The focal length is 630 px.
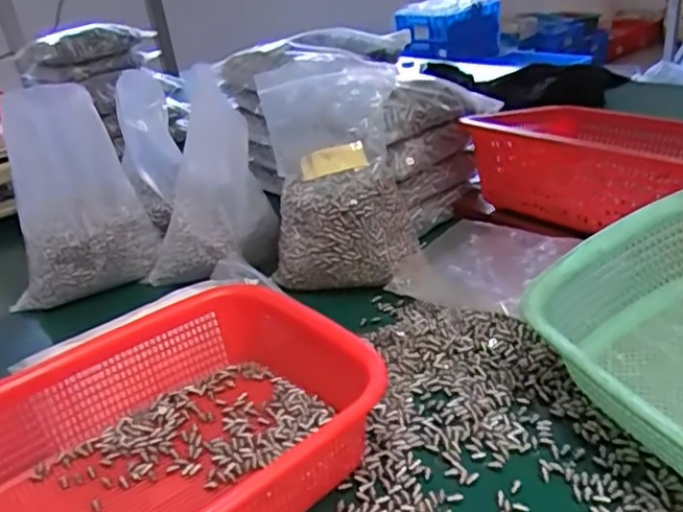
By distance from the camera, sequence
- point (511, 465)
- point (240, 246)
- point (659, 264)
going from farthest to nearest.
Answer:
point (240, 246) > point (659, 264) > point (511, 465)

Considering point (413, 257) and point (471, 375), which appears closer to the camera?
point (471, 375)

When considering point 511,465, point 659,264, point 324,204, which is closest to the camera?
point 511,465

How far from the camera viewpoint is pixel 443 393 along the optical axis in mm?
492

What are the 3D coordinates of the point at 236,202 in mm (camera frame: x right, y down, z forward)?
(-106, -54, 636)

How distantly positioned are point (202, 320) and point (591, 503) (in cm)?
31.5

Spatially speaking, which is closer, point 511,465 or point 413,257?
point 511,465

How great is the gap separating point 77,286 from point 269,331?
11.18 inches

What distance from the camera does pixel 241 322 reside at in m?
0.52

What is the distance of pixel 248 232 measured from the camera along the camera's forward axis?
65.6cm

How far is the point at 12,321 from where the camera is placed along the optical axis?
0.96 m

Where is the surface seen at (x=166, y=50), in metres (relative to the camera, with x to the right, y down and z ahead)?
(-0.360, -0.422, 1.301)

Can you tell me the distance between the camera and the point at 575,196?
683mm

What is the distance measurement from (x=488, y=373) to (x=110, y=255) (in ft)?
1.36

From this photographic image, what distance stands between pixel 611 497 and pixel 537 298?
0.445 ft

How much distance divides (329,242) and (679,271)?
0.30 metres

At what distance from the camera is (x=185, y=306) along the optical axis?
0.52 m

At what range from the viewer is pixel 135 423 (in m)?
0.49

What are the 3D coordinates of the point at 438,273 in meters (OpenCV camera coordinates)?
(0.094, 0.017, 0.618)

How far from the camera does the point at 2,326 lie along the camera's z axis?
3.183 feet

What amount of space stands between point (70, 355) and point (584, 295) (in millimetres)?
385

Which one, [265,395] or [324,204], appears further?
[324,204]

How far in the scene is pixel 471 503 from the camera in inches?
15.77
